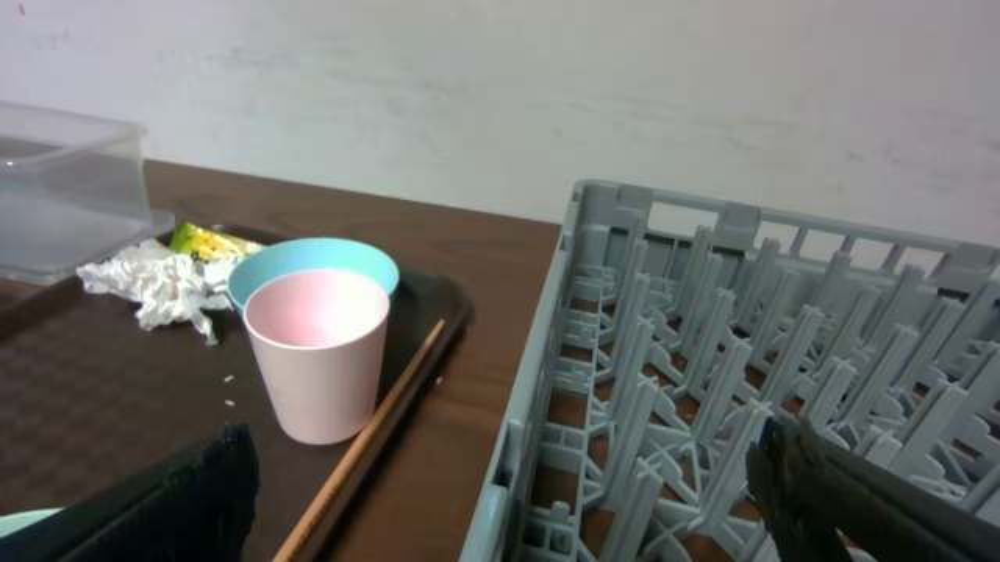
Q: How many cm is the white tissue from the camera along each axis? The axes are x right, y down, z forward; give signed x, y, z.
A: (-23.5, 0.6, 37.1)
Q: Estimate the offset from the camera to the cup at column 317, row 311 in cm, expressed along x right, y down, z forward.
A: (-10.7, 2.0, 30.4)
